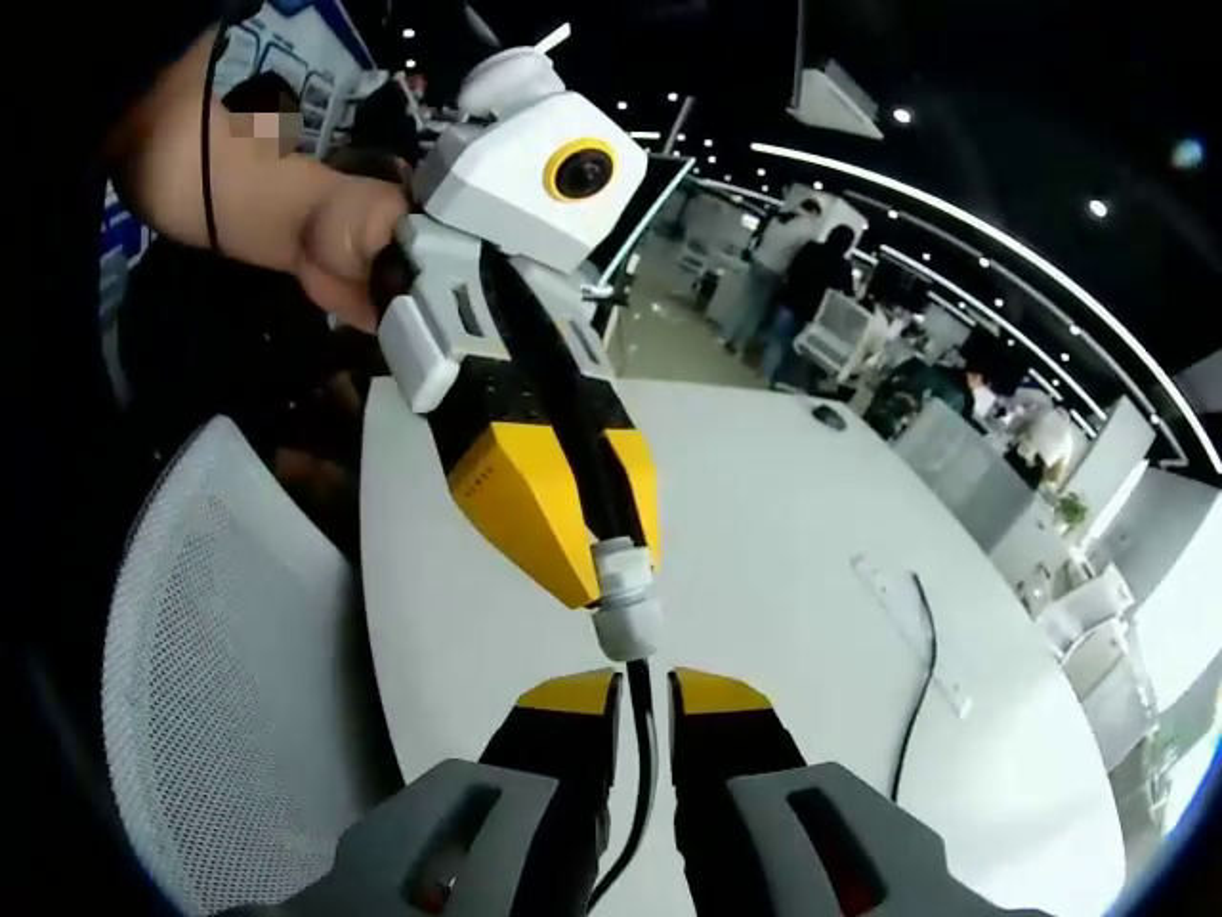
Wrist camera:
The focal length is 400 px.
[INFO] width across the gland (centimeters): 1.6
